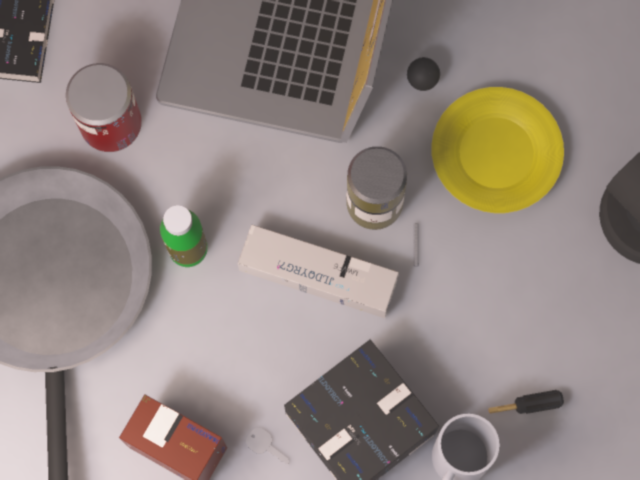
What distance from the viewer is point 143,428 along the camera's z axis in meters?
1.74

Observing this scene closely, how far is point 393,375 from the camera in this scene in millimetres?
1766

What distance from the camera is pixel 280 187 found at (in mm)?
1898

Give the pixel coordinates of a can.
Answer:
(376, 187)

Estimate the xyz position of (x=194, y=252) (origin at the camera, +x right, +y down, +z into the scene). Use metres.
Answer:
(-0.141, 0.014, 1.821)

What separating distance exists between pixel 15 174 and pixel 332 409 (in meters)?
0.46

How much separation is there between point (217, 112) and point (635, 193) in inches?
19.61

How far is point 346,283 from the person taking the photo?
72.05 inches

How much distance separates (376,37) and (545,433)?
1.601 feet

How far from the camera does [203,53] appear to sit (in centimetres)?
192.7

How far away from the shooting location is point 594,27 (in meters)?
1.94

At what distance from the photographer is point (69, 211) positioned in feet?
6.20

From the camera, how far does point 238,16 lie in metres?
1.94

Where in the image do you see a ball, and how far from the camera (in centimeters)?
(423, 74), 189.1 centimeters

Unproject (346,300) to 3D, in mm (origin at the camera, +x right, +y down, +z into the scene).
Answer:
(30, 69, 1833)

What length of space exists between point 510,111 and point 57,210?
0.55m
